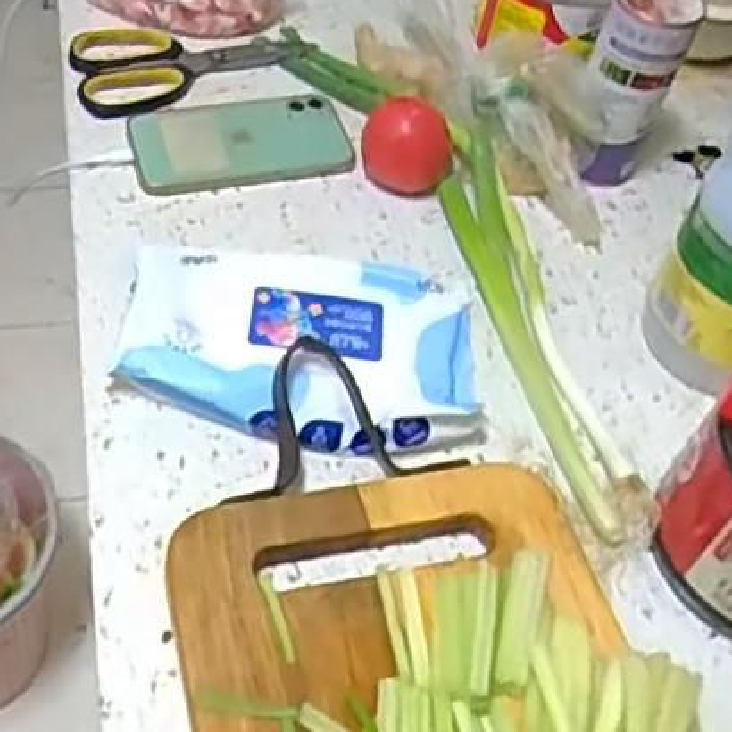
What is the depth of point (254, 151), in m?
0.719
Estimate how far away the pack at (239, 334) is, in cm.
58.7
